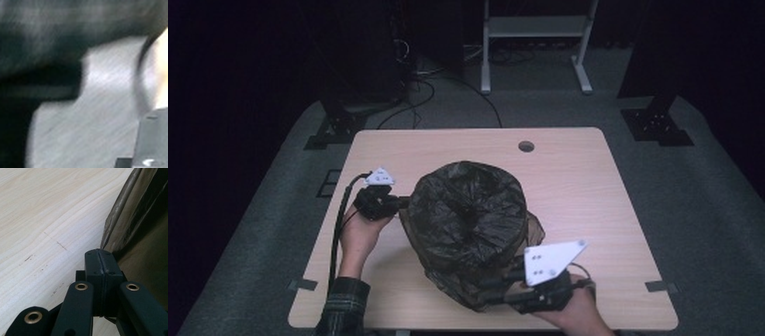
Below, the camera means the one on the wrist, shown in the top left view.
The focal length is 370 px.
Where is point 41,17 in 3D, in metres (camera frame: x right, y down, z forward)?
(-0.033, -0.054, 0.321)

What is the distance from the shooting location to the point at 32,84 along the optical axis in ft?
1.294

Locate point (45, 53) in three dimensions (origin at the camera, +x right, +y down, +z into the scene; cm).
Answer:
(-3.2, -2.6, 34.0)

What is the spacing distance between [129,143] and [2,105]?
0.846 metres

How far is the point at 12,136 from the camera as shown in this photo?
0.458 metres

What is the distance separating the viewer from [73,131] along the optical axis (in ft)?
4.171

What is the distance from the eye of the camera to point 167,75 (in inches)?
15.06

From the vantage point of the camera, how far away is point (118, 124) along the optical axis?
1264 mm

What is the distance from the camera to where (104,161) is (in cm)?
115.2

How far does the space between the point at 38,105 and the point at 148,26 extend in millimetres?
146

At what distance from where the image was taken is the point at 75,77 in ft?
1.311

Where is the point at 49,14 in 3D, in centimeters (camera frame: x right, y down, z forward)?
(-2.6, -5.6, 31.9)

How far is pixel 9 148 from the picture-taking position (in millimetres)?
470

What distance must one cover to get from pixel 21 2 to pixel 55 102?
11.3 cm

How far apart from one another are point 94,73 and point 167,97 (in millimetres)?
1141

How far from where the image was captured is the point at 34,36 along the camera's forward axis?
0.327m
